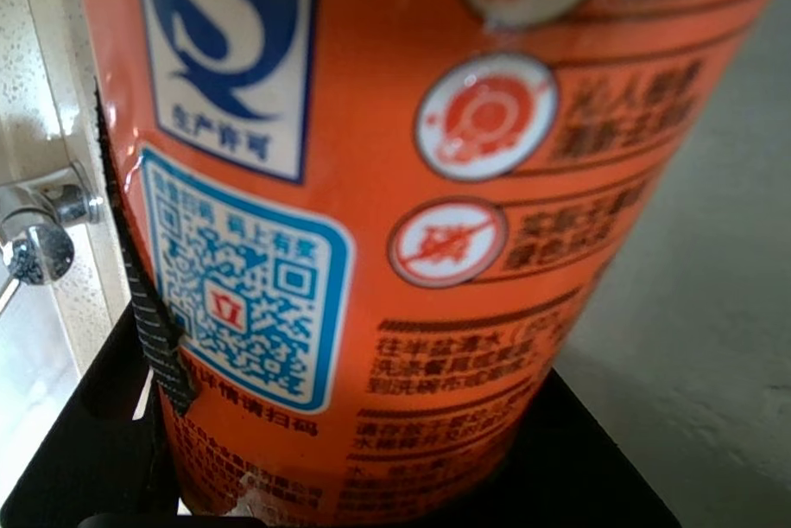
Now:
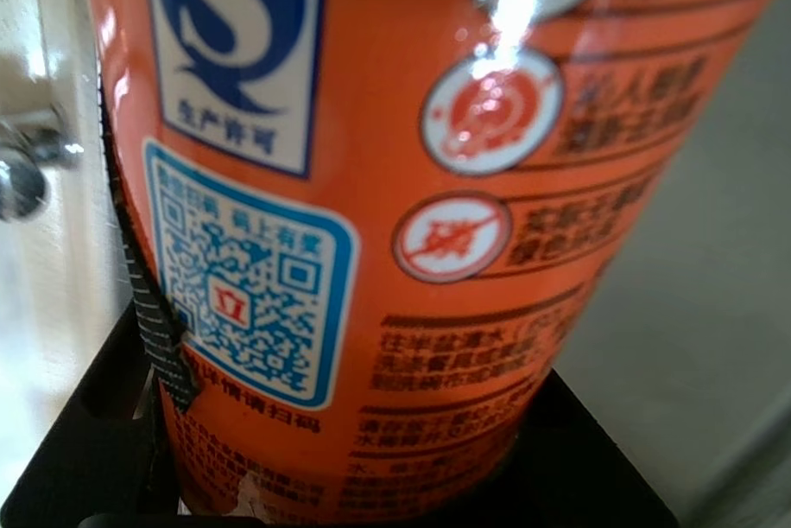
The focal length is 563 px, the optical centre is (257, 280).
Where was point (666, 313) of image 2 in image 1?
[757, 290]
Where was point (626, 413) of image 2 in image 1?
[727, 406]
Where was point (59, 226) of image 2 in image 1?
[92, 280]
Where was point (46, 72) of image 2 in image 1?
[60, 130]
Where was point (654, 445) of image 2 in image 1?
[768, 440]
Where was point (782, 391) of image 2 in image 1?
out of view
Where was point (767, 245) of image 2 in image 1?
out of view
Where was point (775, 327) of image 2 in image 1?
out of view
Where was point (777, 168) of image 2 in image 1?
out of view
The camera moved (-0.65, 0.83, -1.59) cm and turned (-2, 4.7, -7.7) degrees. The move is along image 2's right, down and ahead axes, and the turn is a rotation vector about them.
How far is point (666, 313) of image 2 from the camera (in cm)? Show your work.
Same point in image 1: (757, 290)
Lens distortion: small
With the camera's turn undone = (757, 290) rotated by (2, -4.7, 7.7) degrees = (675, 330)
Shift in y = 330 - 313 = 17 px
Pixels from centre = 330 - 280 = 50 px
Depth = (focal length · move down - pixels from centre · move ahead) / shift = (563 · 0.83 - 50 · (-1.59)) / 17 = (467.29 - (-79.5)) / 17 = 546.79 / 17 = 32.2 cm
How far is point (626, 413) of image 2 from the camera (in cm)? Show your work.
Same point in image 1: (727, 406)
Lens distortion: small
With the camera's turn undone = (727, 406) rotated by (2, -4.7, 7.7) degrees = (632, 433)
Shift in y = 433 - 413 = 20 px
Pixels from centre = 433 - 280 = 153 px
Depth = (focal length · move down - pixels from centre · move ahead) / shift = (563 · 0.83 - 153 · (-1.59)) / 20 = (467.29 - (-243.27)) / 20 = 710.56 / 20 = 35.5 cm
